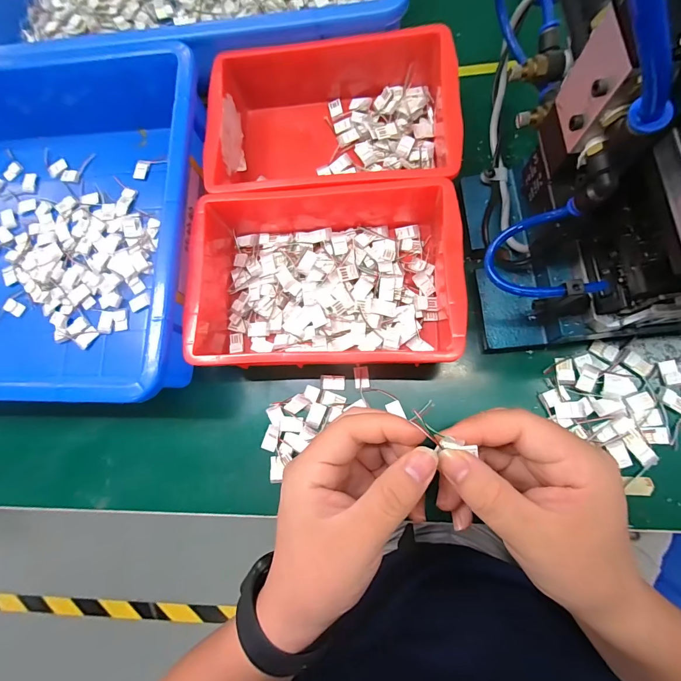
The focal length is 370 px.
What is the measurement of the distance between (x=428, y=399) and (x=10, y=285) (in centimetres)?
39.1

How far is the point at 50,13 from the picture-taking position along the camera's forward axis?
1.201 ft

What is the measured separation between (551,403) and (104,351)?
369 millimetres

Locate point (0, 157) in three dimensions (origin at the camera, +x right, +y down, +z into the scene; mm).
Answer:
(-337, -182, 364)

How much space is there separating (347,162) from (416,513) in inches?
11.32

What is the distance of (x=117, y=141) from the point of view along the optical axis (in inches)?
14.13

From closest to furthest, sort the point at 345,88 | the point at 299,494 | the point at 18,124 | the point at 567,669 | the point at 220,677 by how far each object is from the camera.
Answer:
the point at 299,494 → the point at 220,677 → the point at 567,669 → the point at 345,88 → the point at 18,124

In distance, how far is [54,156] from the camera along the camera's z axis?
0.363 m

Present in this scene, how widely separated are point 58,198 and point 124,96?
0.122 metres

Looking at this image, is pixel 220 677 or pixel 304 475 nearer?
pixel 304 475

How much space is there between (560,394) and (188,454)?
29.9 cm

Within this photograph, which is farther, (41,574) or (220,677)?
(41,574)

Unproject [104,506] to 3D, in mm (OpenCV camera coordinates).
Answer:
(-194, 136, 301)

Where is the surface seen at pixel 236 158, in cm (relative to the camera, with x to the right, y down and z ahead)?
(-9.0, -15.8, 31.8)

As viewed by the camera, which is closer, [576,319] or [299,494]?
[299,494]

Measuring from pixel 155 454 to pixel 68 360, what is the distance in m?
0.114

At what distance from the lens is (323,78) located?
0.328 m

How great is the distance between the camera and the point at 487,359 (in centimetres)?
29.3

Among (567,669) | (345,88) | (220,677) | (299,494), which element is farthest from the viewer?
(345,88)

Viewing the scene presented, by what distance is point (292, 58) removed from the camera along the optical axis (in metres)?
0.316

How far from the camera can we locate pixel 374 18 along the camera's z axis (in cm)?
28.3

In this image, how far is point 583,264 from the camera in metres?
0.250

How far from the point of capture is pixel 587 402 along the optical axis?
0.271 m
